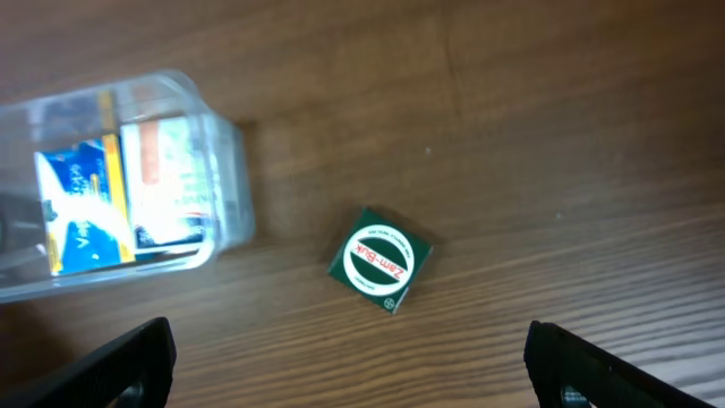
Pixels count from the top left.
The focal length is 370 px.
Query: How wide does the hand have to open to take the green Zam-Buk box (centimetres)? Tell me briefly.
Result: Just about 6.2 centimetres.
